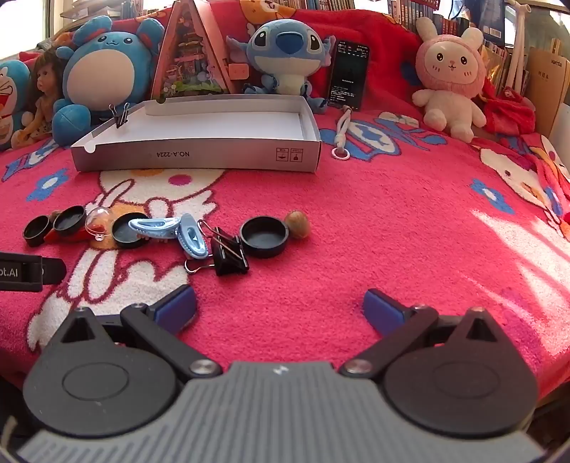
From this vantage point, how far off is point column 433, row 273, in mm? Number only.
172
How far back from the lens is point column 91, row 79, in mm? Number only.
349
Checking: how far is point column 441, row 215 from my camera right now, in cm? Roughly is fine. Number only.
23
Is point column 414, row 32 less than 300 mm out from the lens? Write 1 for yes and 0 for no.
0
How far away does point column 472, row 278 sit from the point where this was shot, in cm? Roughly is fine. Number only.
17
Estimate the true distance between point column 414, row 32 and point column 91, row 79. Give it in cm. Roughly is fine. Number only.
73
